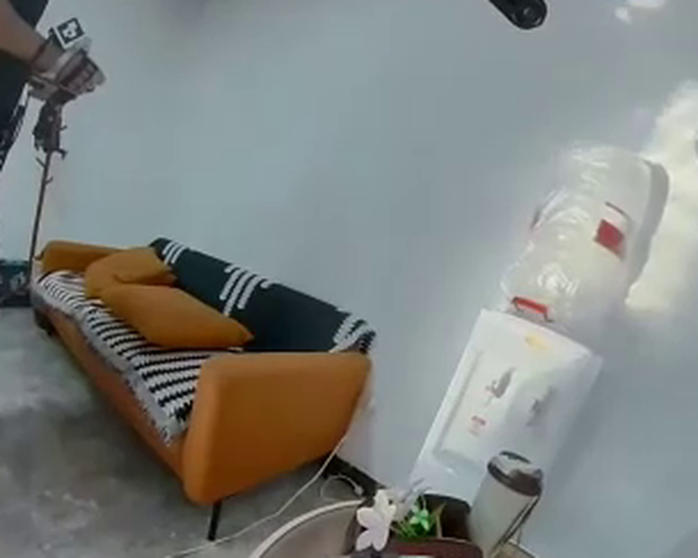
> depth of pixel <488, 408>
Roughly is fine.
29 inches from the camera.
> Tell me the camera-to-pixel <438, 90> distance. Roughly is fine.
Estimated at 51 inches.
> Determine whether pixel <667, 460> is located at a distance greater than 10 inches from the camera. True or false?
true
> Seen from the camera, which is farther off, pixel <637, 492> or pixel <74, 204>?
Pixel <74, 204>.
